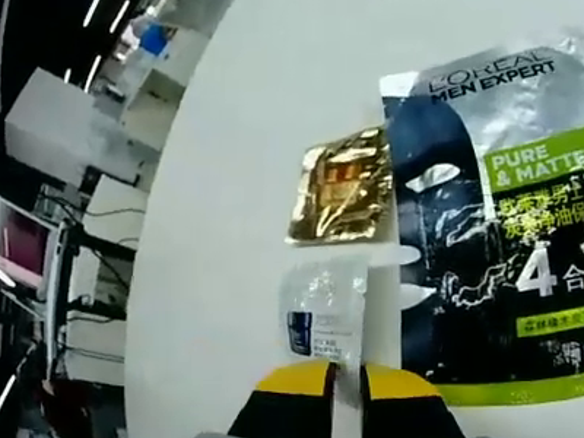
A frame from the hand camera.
> Compared with the point at (114,316), is the point at (413,264) closer to the camera?
Yes.
> What is the depth value of the point at (498,381) (mm)?
76 millimetres.
> How far into the scene is the point at (120,246), counting from the camera (mm)?
698 millimetres.
> I'd like to know how much farther the point at (152,386) is than the point at (243,289) from where the camera is. I need it in mm.
76 millimetres.
